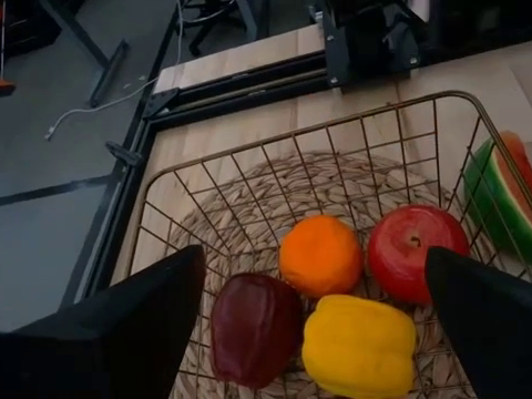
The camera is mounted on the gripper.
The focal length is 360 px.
* **in-plane offset from the gripper axis to the dark red fruit at pixel (255,328):** 3.7 cm left, 13.3 cm down
* **depth of the dark red fruit at pixel (255,328):** 28.1 cm
* **end effector to the stem at pixel (416,242) axial:** 15.0 cm
* **TCP centering move for the yellow pepper at pixel (359,346):** 3.8 cm right, 12.4 cm down
